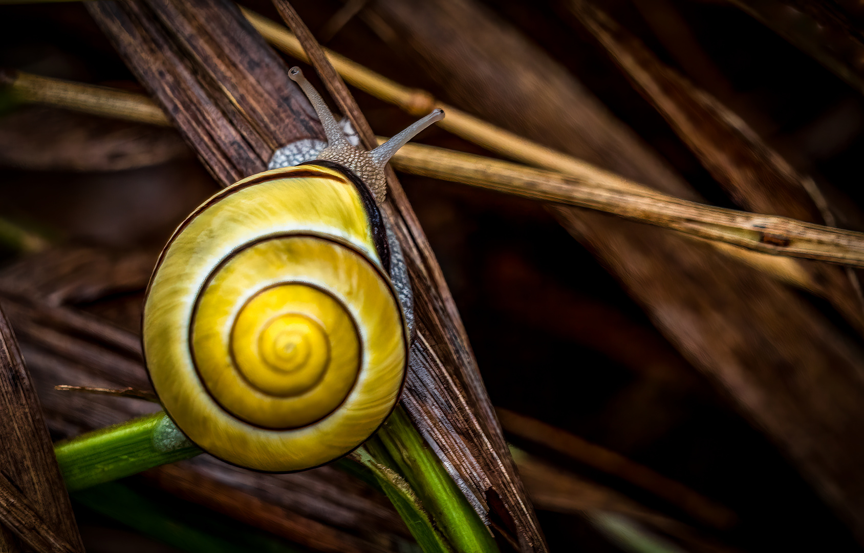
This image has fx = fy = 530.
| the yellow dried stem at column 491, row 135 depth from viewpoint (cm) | 4.1 |
